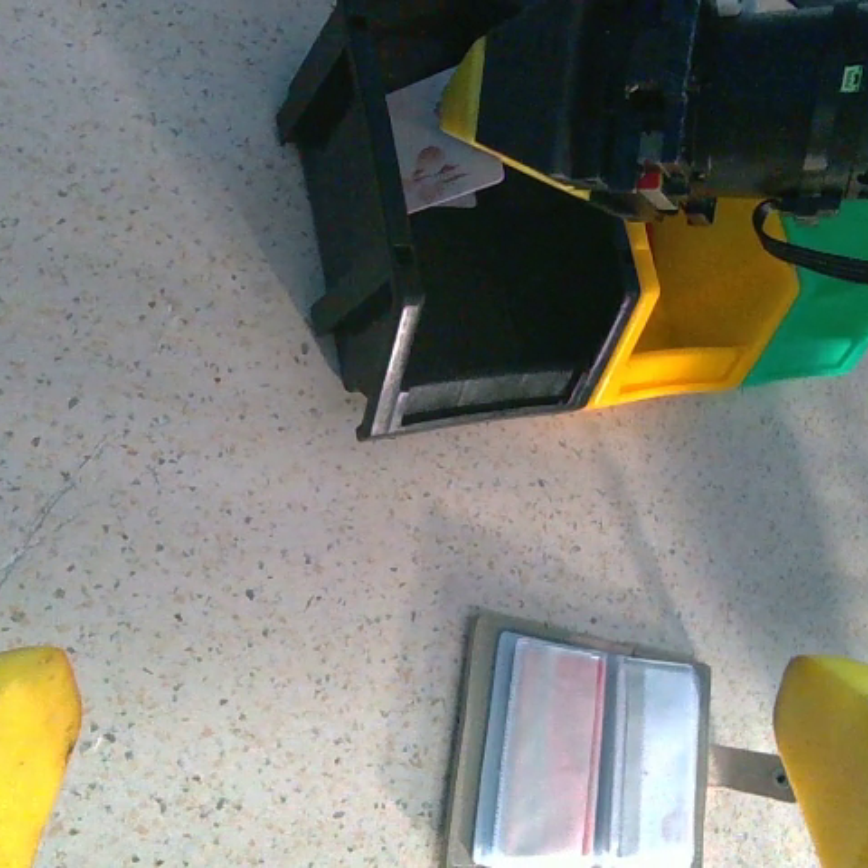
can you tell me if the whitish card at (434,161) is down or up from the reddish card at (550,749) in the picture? up
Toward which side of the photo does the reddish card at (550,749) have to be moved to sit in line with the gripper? left
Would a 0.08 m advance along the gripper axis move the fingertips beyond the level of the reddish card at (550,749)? no
